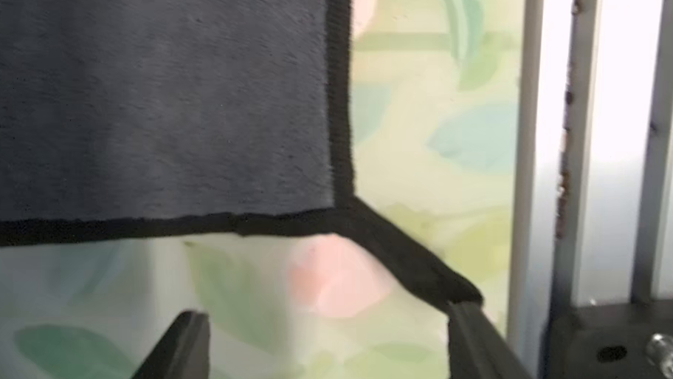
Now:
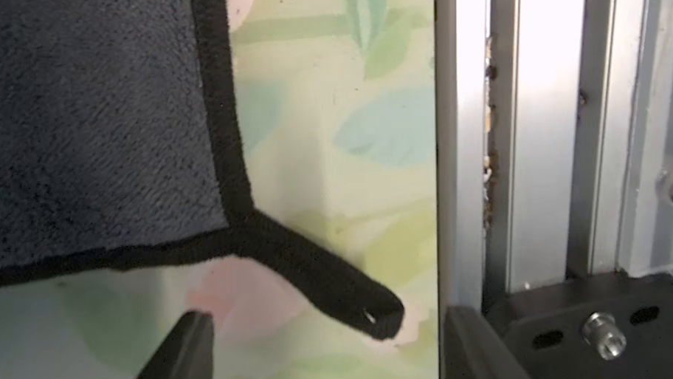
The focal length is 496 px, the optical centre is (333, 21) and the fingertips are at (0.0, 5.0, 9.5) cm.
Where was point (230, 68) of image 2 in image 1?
[348, 70]
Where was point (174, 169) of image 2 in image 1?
[297, 150]
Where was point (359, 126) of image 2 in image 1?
[451, 133]
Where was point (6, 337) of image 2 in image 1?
[138, 285]
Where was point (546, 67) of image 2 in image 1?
[620, 97]
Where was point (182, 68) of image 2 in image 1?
[312, 65]
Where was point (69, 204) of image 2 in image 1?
[209, 171]
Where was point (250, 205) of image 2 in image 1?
[352, 192]
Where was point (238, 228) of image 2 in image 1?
[342, 210]
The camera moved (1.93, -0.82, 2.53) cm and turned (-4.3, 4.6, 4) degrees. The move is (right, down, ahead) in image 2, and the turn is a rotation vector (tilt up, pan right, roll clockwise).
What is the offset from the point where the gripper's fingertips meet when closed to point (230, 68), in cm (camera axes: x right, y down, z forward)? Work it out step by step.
Match in image 1: (348, 70)
Lens distortion: small
Corrected for the turn = (348, 70) rotated by (4.3, -4.6, -4) degrees = (310, 33)
Shift in x = 310 − 230 = 80 px
Pixels from centre = 310 − 333 = -23 px
Depth = (focal length × move right − pixels from centre × move ahead) / shift = (496 × 1.93 − (-23) × 2.53) / 80 = (957.28 − (-58.19)) / 80 = 1015.47 / 80 = 12.7 cm
Right of the camera = (x − centre x) × depth / focal length = (230 − 333) × 12.7 / 496 = -2.6 cm
Down from the camera = (y − centre y) × depth / focal length = (68 − 21) × 12.7 / 496 = 1.2 cm
Offset = (right, down, depth) − fingertips = (-2.6, 1.2, 12.7) − (0.0, 5.0, 9.5) = (-2.6, -3.8, 3.2) cm
Between the fingers? no
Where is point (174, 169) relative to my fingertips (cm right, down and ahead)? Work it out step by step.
Match in image 1: (297, 150)
Lens distortion: small
Corrected for the turn = (297, 150) rotated by (4.3, -4.6, -4) degrees = (265, 115)
Shift in x = 265 − 174 = 91 px
Pixels from centre = 265 − 333 = -68 px
Depth = (focal length × move right − pixels from centre × move ahead) / shift = (496 × 1.93 − (-68) × 2.53) / 91 = (957.28 − (-172.04)) / 91 = 1129.32 / 91 = 12.4 cm
Right of the camera ≈ -4.0 cm
Down from the camera ≈ 3.5 cm
Offset = (right, down, depth) − fingertips = (-4.0, 3.5, 12.4) − (0.0, 5.0, 9.5) = (-4.0, -1.5, 2.9) cm
Between the fingers? no
